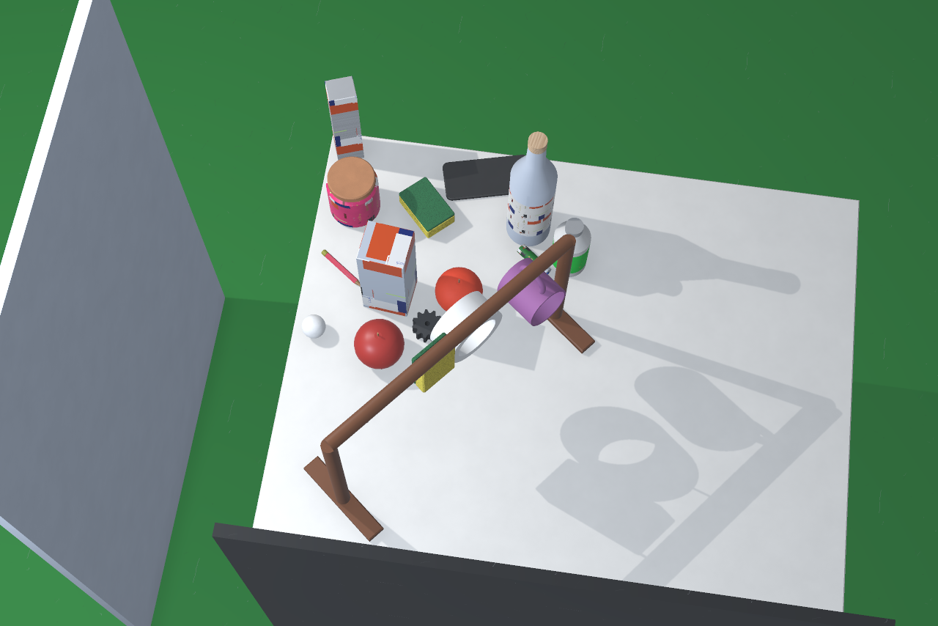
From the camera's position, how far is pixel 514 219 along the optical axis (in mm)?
2320

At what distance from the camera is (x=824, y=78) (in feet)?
11.699

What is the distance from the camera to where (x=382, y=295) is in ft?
7.472

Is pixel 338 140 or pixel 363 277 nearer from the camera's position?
pixel 363 277

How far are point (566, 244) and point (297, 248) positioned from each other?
1426 mm

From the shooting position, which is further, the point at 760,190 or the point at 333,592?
the point at 760,190

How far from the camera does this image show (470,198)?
2419 mm

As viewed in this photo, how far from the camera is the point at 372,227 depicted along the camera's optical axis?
2.182 metres

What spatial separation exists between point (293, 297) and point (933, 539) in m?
1.570

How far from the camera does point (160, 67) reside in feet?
11.667

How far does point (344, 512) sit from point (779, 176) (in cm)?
171.8

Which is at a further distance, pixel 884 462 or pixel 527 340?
pixel 884 462

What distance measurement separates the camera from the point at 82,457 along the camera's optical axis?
2.377 metres

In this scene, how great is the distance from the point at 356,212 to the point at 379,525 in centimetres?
52.8

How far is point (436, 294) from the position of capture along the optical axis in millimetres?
2303

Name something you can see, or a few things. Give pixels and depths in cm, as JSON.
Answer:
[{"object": "jar", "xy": [353, 191], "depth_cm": 230.5}, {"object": "box", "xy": [344, 117], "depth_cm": 231.2}]

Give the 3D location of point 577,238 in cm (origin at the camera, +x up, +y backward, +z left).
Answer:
(12.1, -226.5, -17.7)

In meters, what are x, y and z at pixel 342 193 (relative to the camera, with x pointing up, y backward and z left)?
(0.197, -2.303, 0.209)
